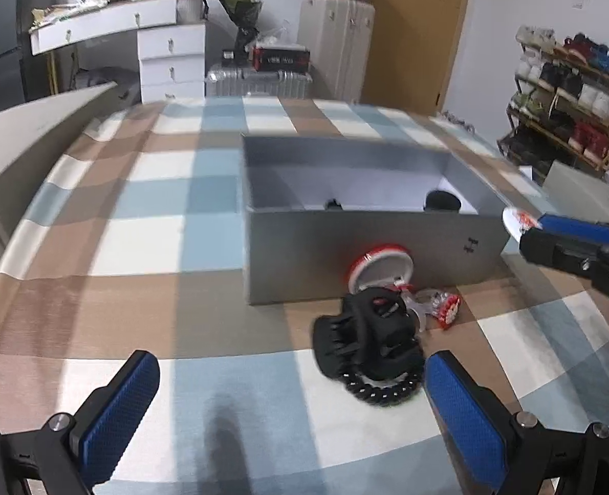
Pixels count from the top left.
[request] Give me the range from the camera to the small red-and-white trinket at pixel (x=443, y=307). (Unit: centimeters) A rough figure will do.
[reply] That's 17 cm.
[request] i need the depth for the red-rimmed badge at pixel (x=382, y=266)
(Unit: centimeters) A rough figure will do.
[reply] Its depth is about 17 cm.
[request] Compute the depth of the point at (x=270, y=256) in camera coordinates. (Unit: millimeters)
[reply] Maybe 157 mm.
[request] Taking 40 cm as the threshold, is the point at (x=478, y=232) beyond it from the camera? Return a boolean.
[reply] False
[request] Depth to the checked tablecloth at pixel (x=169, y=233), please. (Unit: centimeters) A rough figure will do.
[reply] The camera is 22 cm from the checked tablecloth at pixel (x=169, y=233).
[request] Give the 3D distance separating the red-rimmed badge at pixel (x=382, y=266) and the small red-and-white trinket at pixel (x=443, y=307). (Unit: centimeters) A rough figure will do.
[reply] About 5 cm, straight-line.
